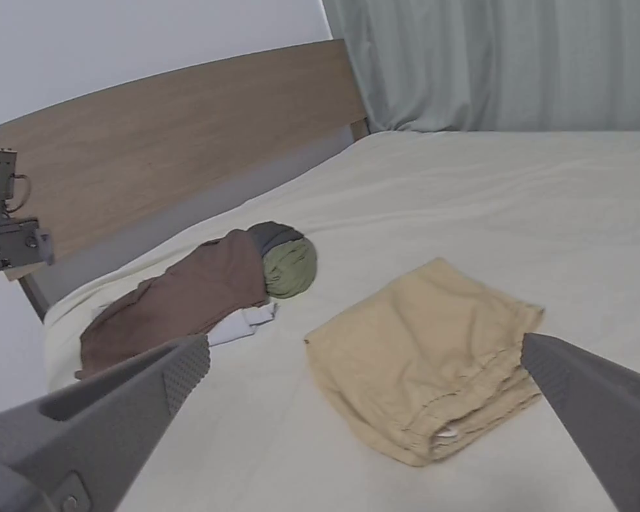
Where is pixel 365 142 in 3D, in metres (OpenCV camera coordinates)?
(0.192, -0.480, 1.375)

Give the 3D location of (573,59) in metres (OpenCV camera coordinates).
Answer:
(0.808, -0.588, 0.756)

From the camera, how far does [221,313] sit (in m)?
0.577

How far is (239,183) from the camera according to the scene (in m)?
1.169

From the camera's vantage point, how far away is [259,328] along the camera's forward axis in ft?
1.873

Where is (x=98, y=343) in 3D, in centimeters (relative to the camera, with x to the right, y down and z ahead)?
(-41.6, 18.0, 59.3)

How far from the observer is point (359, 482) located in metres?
0.315

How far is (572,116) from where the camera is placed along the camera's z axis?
874mm

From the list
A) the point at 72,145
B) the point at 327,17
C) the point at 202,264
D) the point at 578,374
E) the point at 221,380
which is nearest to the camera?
the point at 578,374

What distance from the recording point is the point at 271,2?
111.1 cm

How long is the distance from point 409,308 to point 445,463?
0.205 meters

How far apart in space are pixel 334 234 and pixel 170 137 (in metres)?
0.635

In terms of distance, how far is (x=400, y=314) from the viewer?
44.4 centimetres

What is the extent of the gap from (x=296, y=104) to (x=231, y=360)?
104.1 centimetres

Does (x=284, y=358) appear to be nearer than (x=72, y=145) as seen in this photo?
Yes

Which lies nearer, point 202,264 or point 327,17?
point 202,264

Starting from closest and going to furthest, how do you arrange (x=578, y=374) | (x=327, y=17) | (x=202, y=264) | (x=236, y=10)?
(x=578, y=374) → (x=202, y=264) → (x=236, y=10) → (x=327, y=17)

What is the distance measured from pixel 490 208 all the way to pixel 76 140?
1.092 m

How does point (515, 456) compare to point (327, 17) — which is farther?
point (327, 17)

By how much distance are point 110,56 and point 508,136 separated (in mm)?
1340

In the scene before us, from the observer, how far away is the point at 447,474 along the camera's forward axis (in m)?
0.290

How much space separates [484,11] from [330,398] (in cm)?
125.9

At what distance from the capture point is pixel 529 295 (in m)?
0.427
